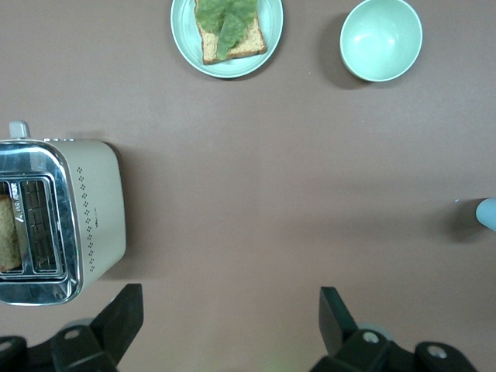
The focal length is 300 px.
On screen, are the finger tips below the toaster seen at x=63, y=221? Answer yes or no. Yes.
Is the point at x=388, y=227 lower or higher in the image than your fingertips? Higher.
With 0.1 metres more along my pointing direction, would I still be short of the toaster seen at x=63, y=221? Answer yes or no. Yes.
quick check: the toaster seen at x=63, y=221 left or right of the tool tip Left.
